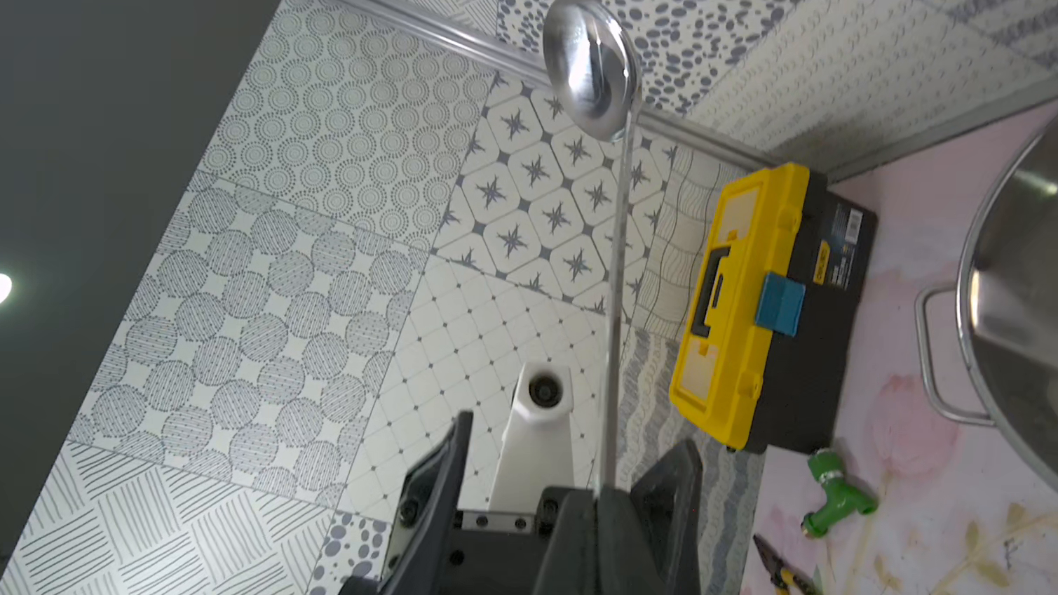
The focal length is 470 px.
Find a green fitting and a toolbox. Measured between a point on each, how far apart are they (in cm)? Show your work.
Green fitting: at (847, 499), depth: about 55.4 cm
Toolbox: at (758, 373), depth: about 59.5 cm
Offset across the image: about 15.6 cm
Depth offset = 59.5 - 55.4 = 4.1 cm
Distance = sqrt(offset across the image^2 + depth offset^2) = sqrt(15.6^2 + 4.1^2) = 16.1 cm
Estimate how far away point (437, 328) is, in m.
0.718
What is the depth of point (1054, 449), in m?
0.276
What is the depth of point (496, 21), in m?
0.726
